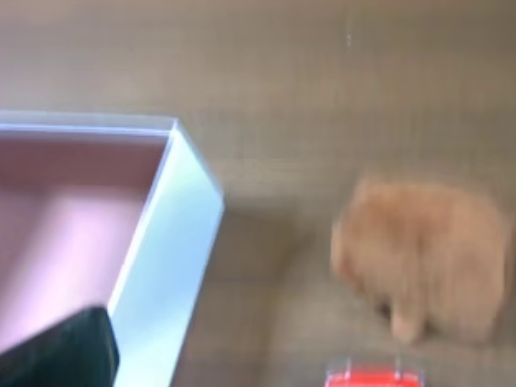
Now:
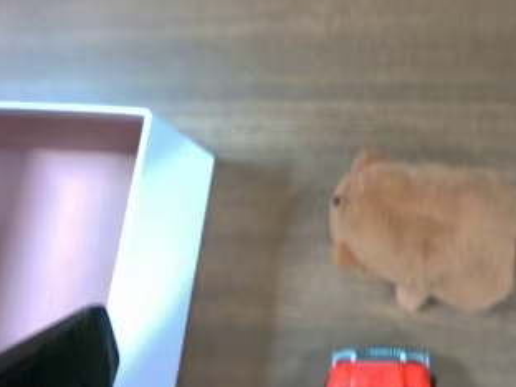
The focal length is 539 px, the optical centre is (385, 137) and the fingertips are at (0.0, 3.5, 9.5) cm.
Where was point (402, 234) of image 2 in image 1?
[400, 233]
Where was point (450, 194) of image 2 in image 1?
[443, 200]
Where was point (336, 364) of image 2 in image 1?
[331, 379]
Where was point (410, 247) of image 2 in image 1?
[407, 246]
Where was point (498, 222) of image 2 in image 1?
[489, 224]
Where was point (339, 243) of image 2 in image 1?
[340, 256]
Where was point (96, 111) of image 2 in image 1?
[125, 133]
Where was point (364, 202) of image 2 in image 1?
[365, 210]
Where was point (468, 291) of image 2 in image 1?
[462, 298]
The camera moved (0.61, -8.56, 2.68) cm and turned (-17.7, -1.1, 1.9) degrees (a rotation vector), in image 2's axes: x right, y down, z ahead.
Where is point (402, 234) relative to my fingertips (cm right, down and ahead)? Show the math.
Same point in image 1: (400, 233)
Lens distortion: small
Without the rotation = (400, 233) rotated by (17.7, 1.1, -1.9) degrees = (411, 64)
Parallax in y = 64 − 234 = -170 px
Pixels from centre = 64 − 137 = -73 px
Depth = (focal length × move down − pixels from centre × move ahead) / parallax = (539 × (-8.56) − (-73) × 2.68) / (-170) = (-4613.84 − (-195.64)) / (-170) = -4418.2 / (-170) = 26.0 cm
Right of the camera = (x − centre x) × depth / focal length = (402 − 385) × 26.0 / 539 = 0.8 cm
Down from the camera = (y − centre y) × depth / focal length = (234 − 137) × 26.0 / 539 = 4.7 cm
From the fingertips = (right, down, depth) − fingertips = (0.8, 4.7, 26.0) − (0.0, 3.5, 9.5) = (0.8, 1.2, 16.5) cm
Would the fingertips close on that exact spot? no
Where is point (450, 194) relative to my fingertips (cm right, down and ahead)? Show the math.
Same point in image 1: (443, 200)
Lens distortion: small
Without the rotation = (443, 200) rotated by (17.7, 1.1, -1.9) degrees = (454, 30)
Parallax in y = 30 − 194 = -164 px
Pixels from centre = 30 − 137 = -107 px
Depth = (focal length × move down − pixels from centre × move ahead) / parallax = (539 × (-8.56) − (-107) × 2.68) / (-164) = (-4613.84 − (-286.76)) / (-164) = -4327.08 / (-164) = 26.4 cm
Right of the camera = (x − centre x) × depth / focal length = (450 − 385) × 26.4 / 539 = 3.2 cm
Down from the camera = (y − centre y) × depth / focal length = (194 − 137) × 26.4 / 539 = 2.8 cm
From the fingertips = (right, down, depth) − fingertips = (3.2, 2.8, 26.4) − (0.0, 3.5, 9.5) = (3.2, -0.7, 16.9) cm
Would the fingertips close on that exact spot? no
